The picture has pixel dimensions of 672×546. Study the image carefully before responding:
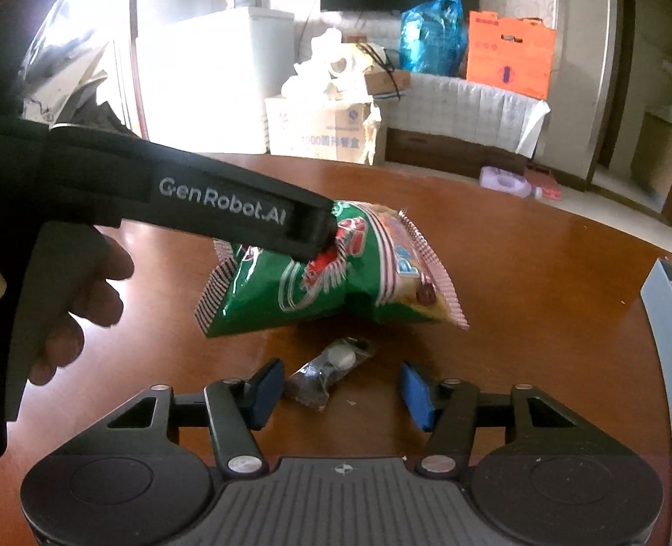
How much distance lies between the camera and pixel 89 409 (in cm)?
13.6

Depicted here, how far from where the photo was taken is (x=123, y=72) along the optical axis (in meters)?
1.54

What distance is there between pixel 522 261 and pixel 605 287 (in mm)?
85

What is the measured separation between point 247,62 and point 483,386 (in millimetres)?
1708

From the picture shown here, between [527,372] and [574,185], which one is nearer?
[527,372]

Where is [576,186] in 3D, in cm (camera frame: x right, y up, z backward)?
(151.3, 56.9, -160.9)

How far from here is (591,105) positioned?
1289 millimetres

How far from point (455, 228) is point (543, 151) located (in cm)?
191.2

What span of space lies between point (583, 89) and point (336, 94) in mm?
1463

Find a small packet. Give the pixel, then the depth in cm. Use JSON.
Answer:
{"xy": [328, 375], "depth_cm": 13.3}

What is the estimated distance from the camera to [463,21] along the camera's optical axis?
1.15 m

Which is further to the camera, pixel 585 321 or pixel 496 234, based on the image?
pixel 496 234

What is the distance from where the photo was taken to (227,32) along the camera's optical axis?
1.26 meters

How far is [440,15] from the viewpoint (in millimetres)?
1165

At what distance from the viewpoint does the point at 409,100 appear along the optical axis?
55.92 inches

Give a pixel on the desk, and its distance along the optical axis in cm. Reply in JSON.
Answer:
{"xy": [533, 260], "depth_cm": 23.9}

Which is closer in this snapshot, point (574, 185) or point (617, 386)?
point (617, 386)

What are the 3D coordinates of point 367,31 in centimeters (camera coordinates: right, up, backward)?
(17.7, 147.9, -159.7)

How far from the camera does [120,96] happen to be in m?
1.64

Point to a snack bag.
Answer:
(318, 277)
